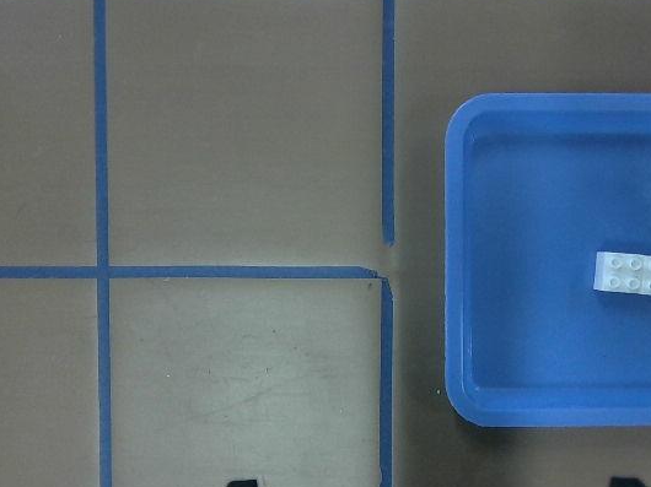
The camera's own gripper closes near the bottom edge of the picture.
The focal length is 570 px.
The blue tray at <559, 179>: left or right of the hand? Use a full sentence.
The side of the gripper that the blue tray at <559, 179> is on is the right.
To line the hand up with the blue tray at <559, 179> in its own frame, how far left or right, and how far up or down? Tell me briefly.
The gripper should go 4.9 inches right and 4.2 inches up.
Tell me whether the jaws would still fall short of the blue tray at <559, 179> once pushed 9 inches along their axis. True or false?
True.
